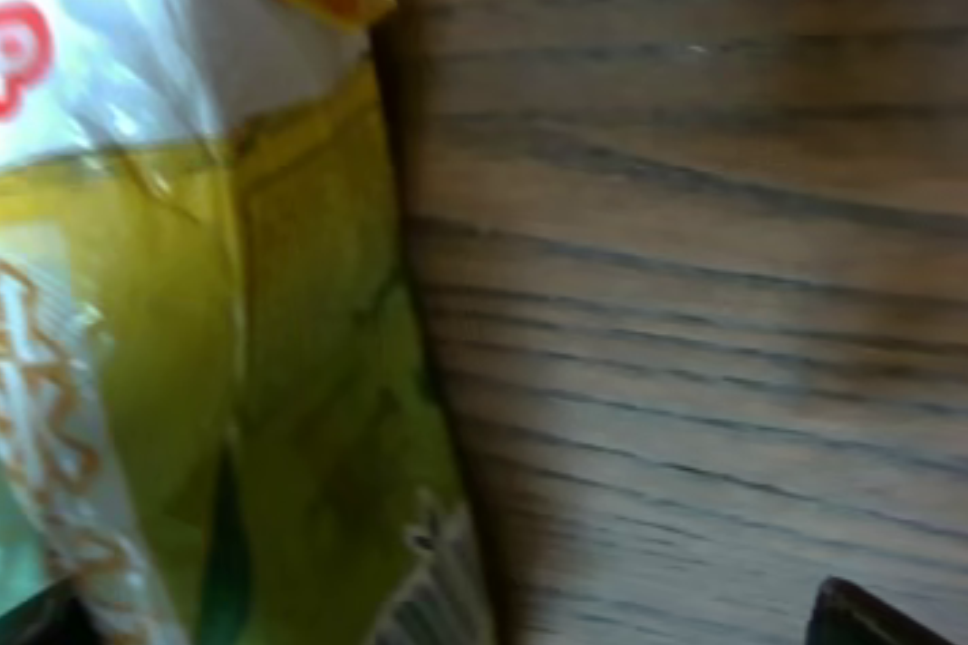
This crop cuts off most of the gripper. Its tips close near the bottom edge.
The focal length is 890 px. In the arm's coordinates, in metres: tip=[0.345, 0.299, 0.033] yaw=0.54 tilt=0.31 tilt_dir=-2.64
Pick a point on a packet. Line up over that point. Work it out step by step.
Packet: at (55, 34)
Where the gripper would land: (535, 442)
Gap right in the image ~ -0.031 m
Gap up in the image ~ 0.062 m
Image right, in the arm's axes = (cos(yaw), sin(yaw)) = (cos(0.54), sin(0.54)) = (0.858, 0.514)
Image up, in the arm's axes = (-sin(yaw), cos(yaw)) = (-0.514, 0.858)
Move = gap right * image right + gap up * image up = -0.031 * (0.858, 0.514) + 0.062 * (-0.514, 0.858) = (-0.058, 0.037) m
Goal = tip + move = (0.345, 0.299) + (-0.058, 0.037) = (0.287, 0.336) m
Length of the move = sqrt((-0.058)**2 + 0.037**2) = 0.069 m
Lined up to begin with (within 0.02 m)? 0.069 >= 0.02, so no
